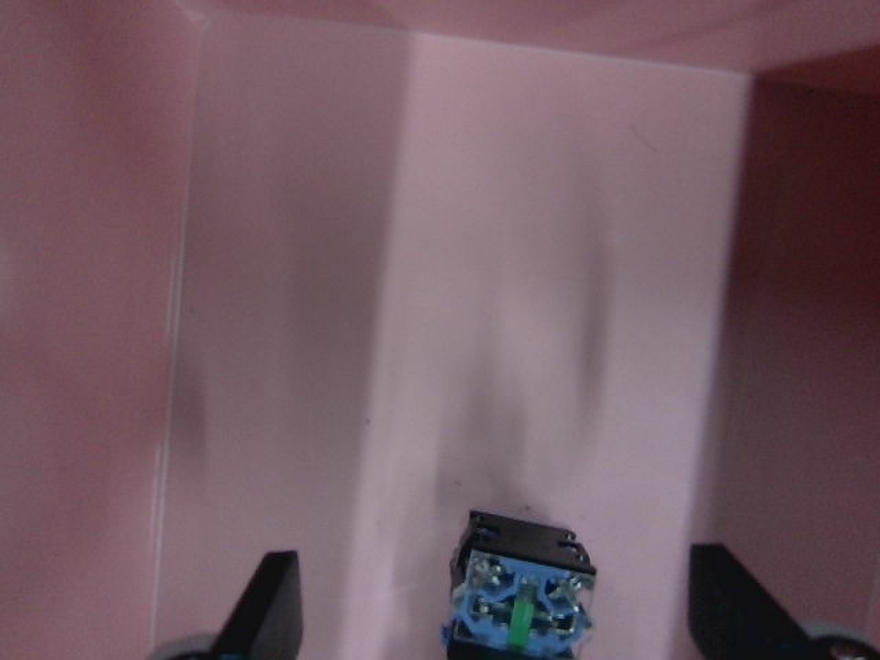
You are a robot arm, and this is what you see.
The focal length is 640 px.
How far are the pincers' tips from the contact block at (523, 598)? about 14 millimeters
